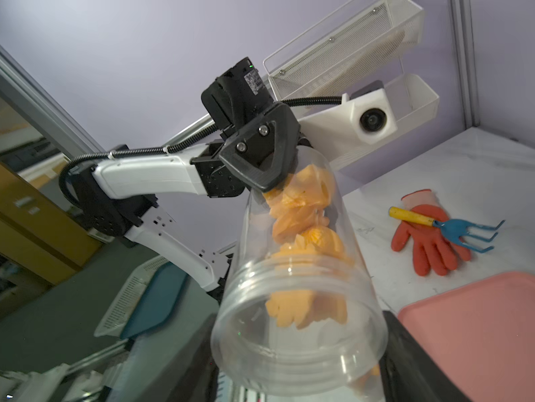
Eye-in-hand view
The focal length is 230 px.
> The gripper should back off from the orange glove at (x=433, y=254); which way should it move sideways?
Left
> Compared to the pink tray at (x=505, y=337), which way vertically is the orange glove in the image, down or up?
Up
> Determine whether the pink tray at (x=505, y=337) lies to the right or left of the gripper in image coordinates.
Right
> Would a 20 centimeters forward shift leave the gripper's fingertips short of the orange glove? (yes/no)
Yes
